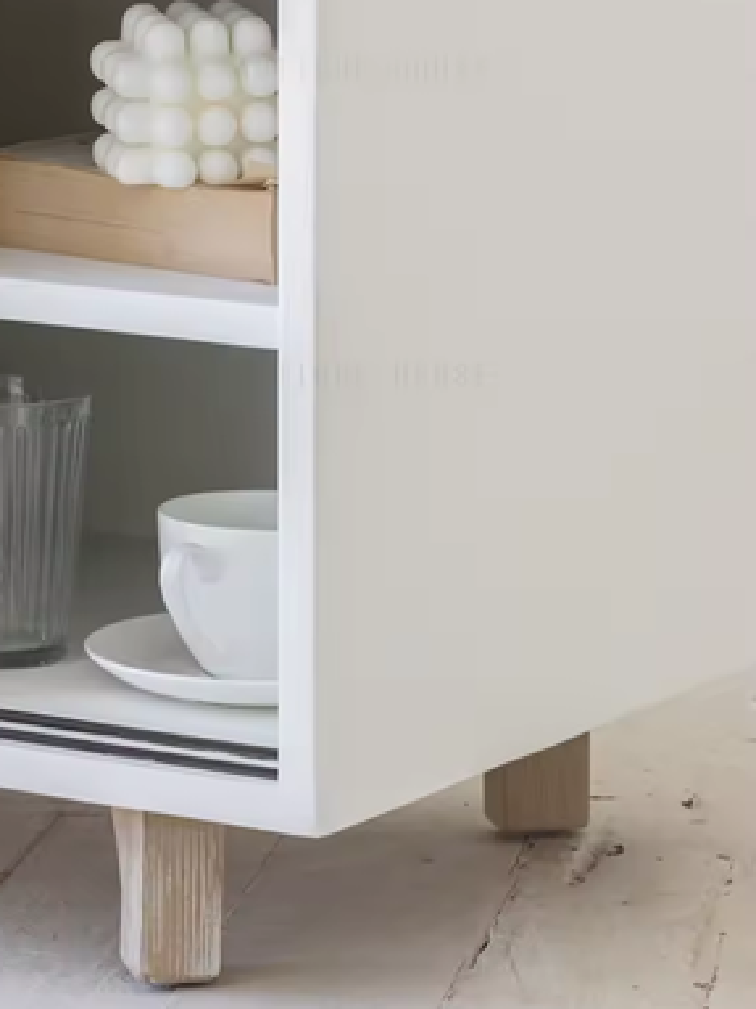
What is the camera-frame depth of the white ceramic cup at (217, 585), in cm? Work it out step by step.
Opposite edges: (222, 491), (226, 679)
Actual size across the line of sight ≈ 7.3 cm
Size in the image = √((226 − 222)² + (679 − 491)²) = 188 px
Focal length ≈ 6870 px
Depth = focal length × actual size / size in the image = 6870 × 7.3 / 188 = 266.8 cm
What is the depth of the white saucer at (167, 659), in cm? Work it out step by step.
Opposite edges: (116, 622), (270, 709)
Actual size across the line of sight ≈ 6.9 cm
Size in the image = √((270 − 116)² + (709 − 622)²) = 177 px
Depth = focal length × actual size / size in the image = 6870 × 6.9 / 177 = 267.8 cm
